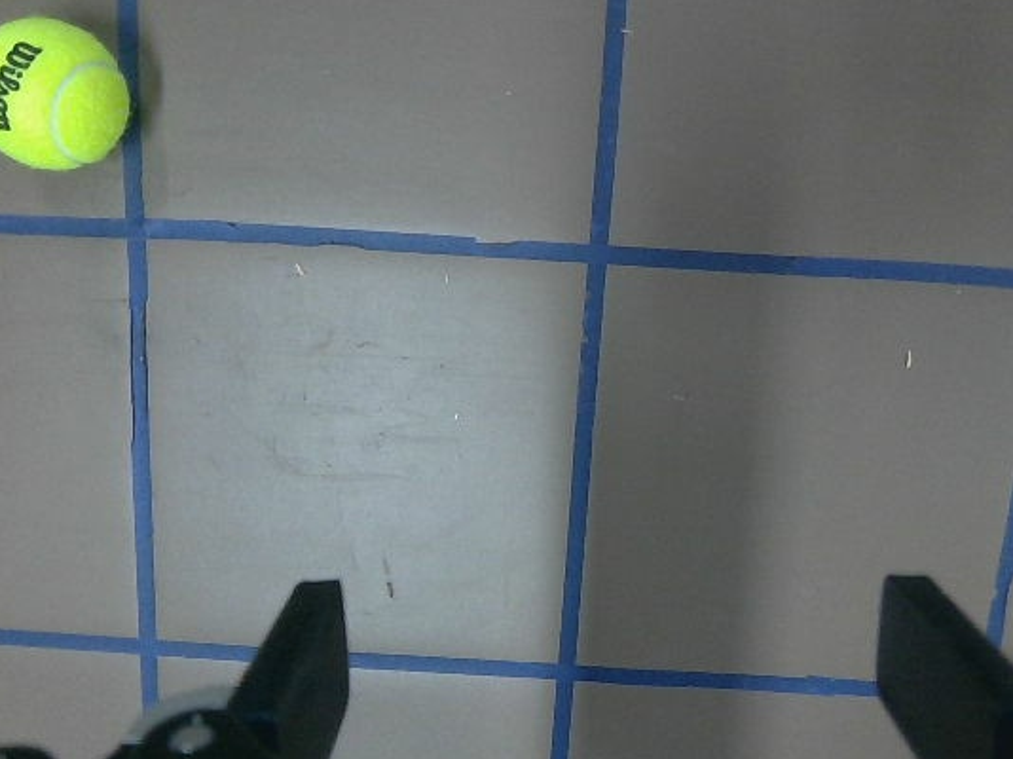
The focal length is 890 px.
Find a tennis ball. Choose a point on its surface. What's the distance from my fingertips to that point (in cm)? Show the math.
Where the fingertips would meet: pixel (610, 597), depth ≈ 15.9 cm
Tennis ball: pixel (48, 93), depth ≈ 38.3 cm
Forward = object depth - fingertip depth = 38.3 - 15.9 = 22.4 cm
Right of the fingertips ≈ -22.7 cm
Down from the fingertips ≈ -16.4 cm
Total distance = √(forward² + right² + down²) = √(22.4² + (-22.7)² + (-16.4)²) = 35.9 cm
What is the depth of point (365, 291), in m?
0.460
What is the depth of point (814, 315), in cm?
46.1
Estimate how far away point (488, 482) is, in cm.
48.1
